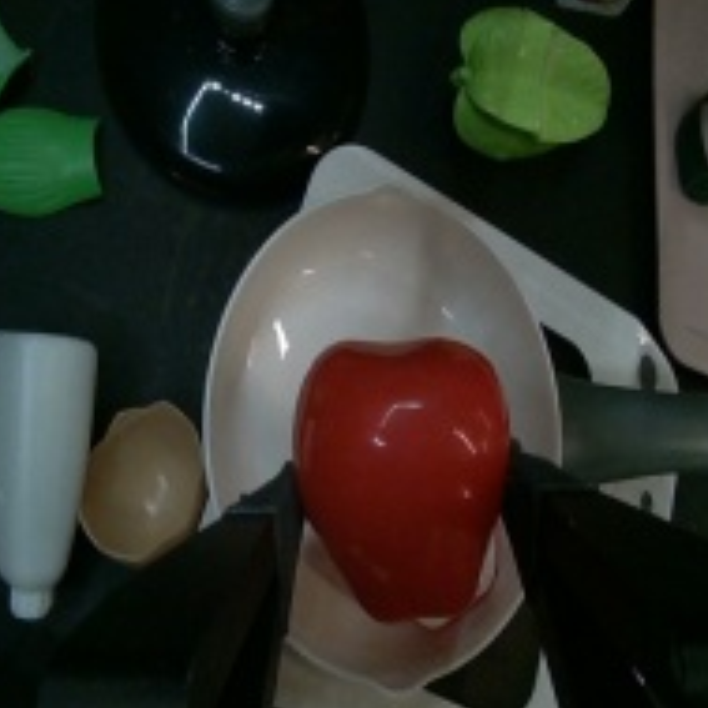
Between point 50,324 and point 676,331, what's closest to the camera?

Point 50,324

Between point 166,271 and point 417,50, what's closest to the camera?

Point 166,271

Between point 593,170 and point 136,485, what's closest to the camera?

Point 136,485

Find the real distance, not the image one, between point 166,271 and point 136,485. I need it in metres.

0.058 m

Find the distance between point 350,61 and the camera. I need it in metres.

0.232 m

